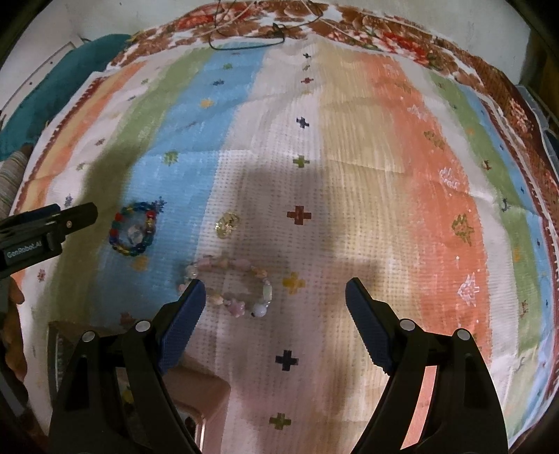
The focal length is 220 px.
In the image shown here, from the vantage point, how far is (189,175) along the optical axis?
201 mm

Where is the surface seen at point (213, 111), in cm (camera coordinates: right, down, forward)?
(-8.7, -15.5, 24.5)

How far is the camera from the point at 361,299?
0.308 feet

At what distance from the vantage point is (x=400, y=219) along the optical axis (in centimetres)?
17.6

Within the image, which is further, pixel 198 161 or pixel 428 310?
pixel 198 161

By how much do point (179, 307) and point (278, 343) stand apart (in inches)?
3.28

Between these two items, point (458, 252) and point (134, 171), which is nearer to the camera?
point (458, 252)

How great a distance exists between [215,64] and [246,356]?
0.45 m

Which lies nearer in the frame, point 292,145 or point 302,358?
point 302,358

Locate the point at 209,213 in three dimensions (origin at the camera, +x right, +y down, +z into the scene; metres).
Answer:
(-0.062, -0.013, 0.183)

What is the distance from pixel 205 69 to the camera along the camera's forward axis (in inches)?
11.89

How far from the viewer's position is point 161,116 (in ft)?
0.82

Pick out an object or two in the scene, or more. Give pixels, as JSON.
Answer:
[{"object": "pale pink bead bracelet", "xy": [232, 288]}, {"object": "pink jewelry box", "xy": [196, 395]}, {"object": "floral sheet", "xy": [384, 38]}, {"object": "small gold ring", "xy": [227, 222]}]

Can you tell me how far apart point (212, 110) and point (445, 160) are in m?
0.32

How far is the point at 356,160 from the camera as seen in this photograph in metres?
0.20

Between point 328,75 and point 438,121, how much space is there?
0.656 ft

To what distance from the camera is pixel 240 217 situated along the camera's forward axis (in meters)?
0.18

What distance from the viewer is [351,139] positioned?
0.21 metres
